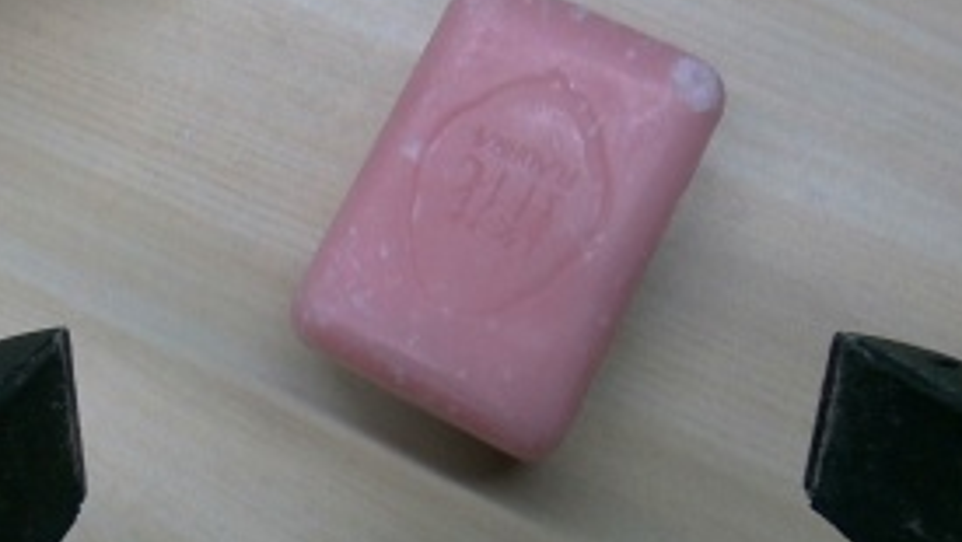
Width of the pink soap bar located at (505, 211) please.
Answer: 0.050 metres
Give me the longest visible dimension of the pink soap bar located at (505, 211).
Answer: 0.074 metres
